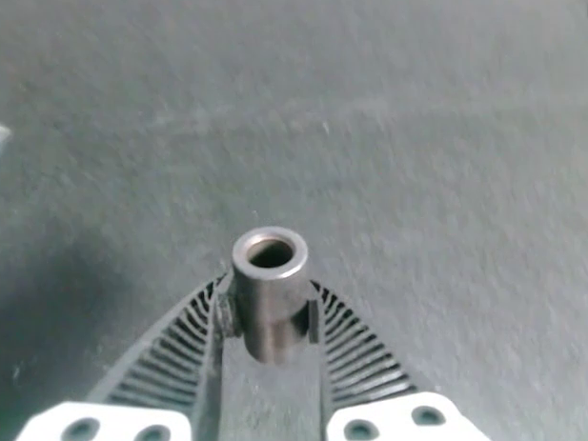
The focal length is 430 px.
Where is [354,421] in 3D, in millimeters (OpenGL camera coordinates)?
(11, -35, -76)

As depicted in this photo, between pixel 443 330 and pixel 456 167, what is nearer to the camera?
pixel 443 330

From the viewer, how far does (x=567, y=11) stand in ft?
1.335

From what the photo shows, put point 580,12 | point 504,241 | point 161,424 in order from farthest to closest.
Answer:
point 580,12 → point 504,241 → point 161,424

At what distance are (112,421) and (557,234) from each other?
296mm

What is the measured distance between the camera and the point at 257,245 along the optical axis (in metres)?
0.118

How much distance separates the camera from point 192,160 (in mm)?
216

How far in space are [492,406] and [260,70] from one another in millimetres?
222

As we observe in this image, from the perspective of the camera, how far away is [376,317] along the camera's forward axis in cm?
21.7

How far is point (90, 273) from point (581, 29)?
0.472m

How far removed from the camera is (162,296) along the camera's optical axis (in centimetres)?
18.7

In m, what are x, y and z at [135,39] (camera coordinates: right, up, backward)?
(-0.084, 0.096, -0.231)

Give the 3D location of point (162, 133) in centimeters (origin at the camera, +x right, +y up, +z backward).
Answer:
(-6.6, 4.3, -21.6)

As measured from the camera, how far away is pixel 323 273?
0.217 m

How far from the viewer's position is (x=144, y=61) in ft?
0.747

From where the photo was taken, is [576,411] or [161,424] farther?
[576,411]

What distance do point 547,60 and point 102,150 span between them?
0.358m

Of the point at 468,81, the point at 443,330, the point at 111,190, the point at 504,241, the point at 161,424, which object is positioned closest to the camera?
the point at 161,424

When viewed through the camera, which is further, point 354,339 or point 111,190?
point 111,190

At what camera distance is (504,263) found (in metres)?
0.260

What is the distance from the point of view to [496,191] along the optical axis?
0.280m

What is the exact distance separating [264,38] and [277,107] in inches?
1.92

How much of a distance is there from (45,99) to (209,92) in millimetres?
78
